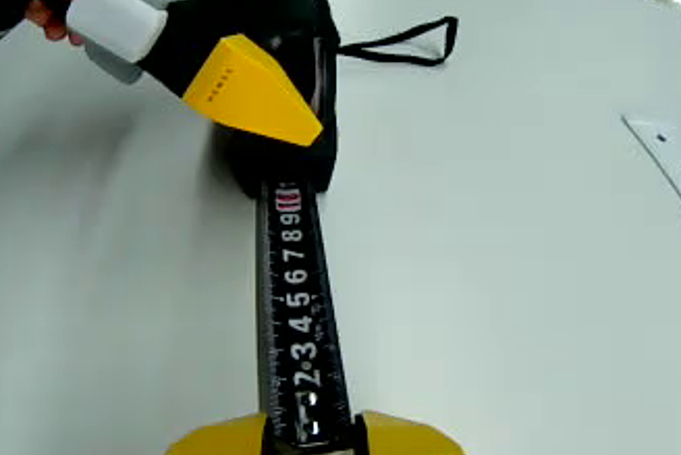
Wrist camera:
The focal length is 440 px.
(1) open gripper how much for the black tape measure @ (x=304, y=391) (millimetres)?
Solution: I'd say 24 mm.
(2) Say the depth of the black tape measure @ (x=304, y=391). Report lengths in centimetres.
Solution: That's 11.8 cm.
